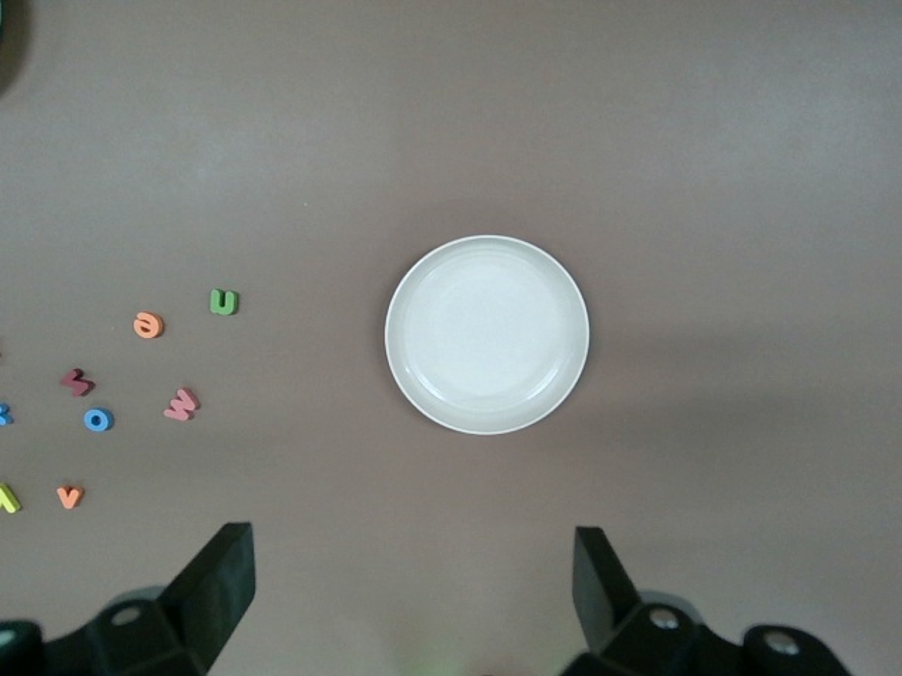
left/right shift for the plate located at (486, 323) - Right 4.7 centimetres.
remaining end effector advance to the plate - 38.8 centimetres.
